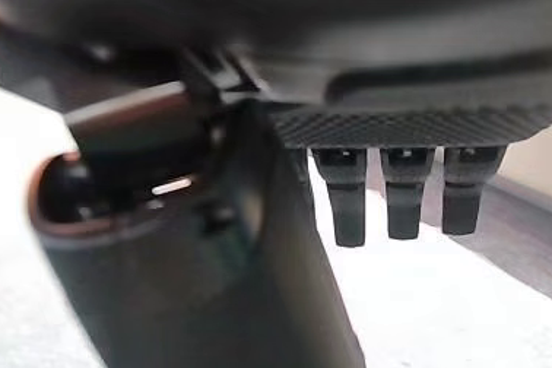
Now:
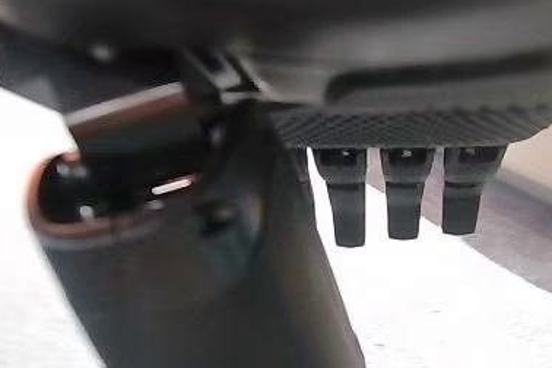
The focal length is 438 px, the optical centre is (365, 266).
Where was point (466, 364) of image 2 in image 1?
out of view
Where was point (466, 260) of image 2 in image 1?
[486, 276]
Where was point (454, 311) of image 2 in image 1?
[479, 330]
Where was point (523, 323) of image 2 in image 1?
[549, 342]
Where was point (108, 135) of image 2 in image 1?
on the gripper
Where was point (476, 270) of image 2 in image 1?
[500, 288]
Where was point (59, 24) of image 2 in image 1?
on the gripper
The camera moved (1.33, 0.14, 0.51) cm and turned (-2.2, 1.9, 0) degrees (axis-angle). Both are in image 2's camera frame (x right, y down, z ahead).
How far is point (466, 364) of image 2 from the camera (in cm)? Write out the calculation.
In image 1: out of view, so can't triangulate
Estimated depth ~ 55.2 cm
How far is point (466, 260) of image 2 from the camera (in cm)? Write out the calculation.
In image 1: (486, 276)
Lens distortion: small
Corrected for the turn = (486, 276) rotated by (2.2, -1.9, 0) degrees = (470, 259)
Disparity in x = 470 - 466 = 4 px, too small to triangulate
Estimated depth ~ 71.1 cm
